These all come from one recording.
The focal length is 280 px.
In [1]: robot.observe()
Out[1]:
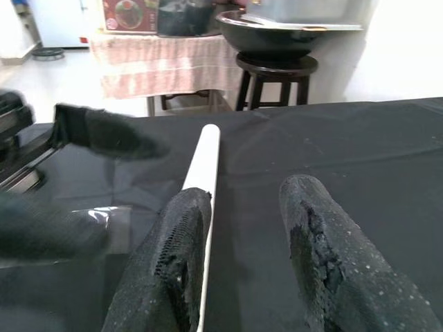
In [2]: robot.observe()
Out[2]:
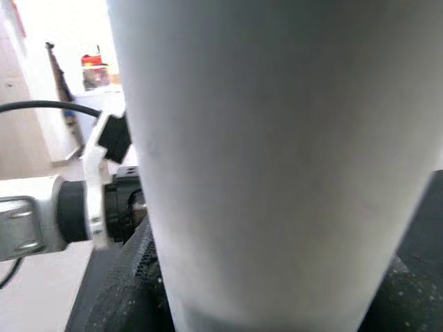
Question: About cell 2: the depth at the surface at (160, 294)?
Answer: Approx. 6.6 cm.

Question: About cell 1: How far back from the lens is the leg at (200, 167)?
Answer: Approx. 32.2 cm.

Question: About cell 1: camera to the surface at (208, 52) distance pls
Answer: Approx. 100.2 cm.

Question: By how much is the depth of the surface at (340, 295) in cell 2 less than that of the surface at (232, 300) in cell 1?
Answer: 16.5 cm.

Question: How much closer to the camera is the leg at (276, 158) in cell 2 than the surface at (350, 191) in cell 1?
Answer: 29.4 cm.

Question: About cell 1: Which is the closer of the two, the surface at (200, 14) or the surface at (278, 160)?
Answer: The surface at (278, 160).

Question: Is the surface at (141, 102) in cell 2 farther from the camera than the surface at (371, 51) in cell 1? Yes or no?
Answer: No.

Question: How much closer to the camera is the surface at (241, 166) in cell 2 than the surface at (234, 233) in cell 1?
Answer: 23.7 cm.

